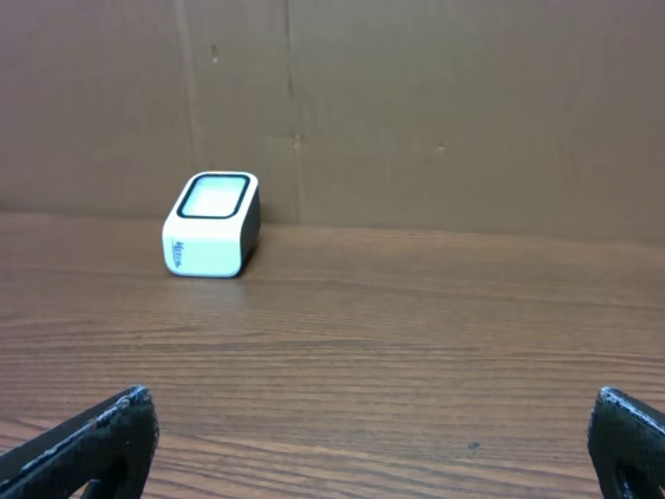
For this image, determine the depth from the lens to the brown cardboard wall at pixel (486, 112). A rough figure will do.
Looks like 55 cm.
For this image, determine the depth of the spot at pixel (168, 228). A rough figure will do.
Looks like 51 cm.
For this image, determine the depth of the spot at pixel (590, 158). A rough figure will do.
Looks like 55 cm.
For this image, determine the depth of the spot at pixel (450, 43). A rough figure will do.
Looks like 53 cm.
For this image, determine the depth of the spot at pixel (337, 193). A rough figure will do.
Looks like 64 cm.
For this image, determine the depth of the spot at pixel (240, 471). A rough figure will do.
Looks like 29 cm.
